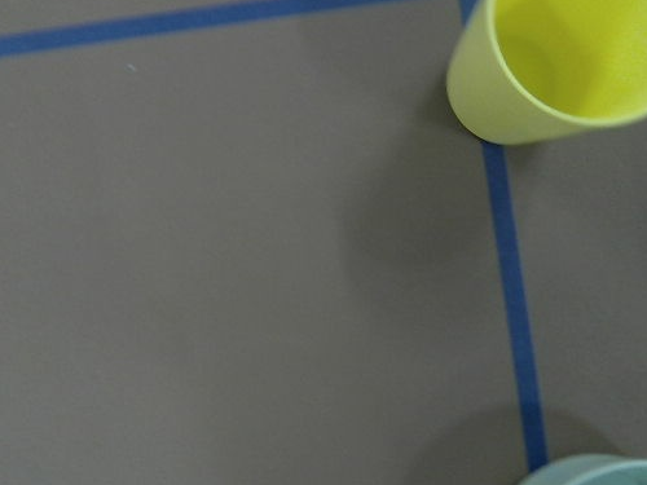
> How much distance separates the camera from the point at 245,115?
Its depth is about 27.5 cm.
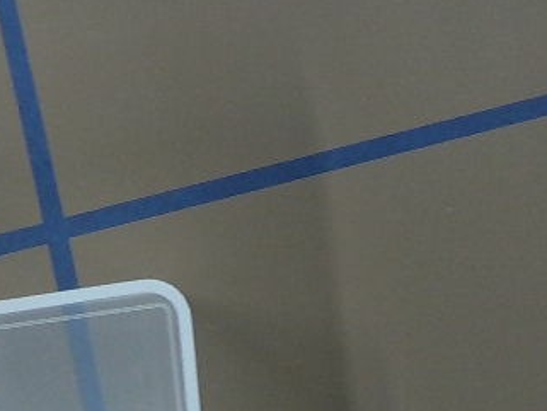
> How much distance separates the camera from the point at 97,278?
Its depth is about 36.8 cm.
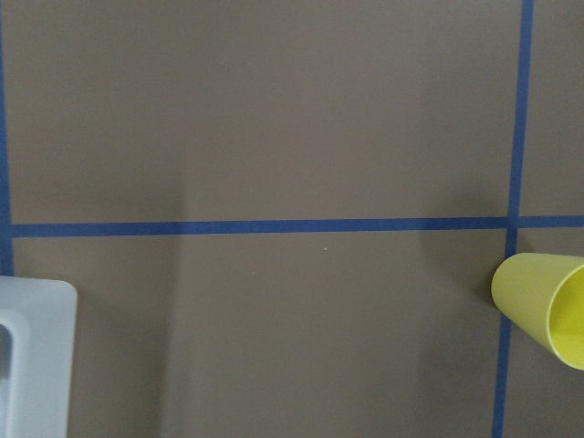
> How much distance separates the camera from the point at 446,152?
Its depth is about 34.1 cm.
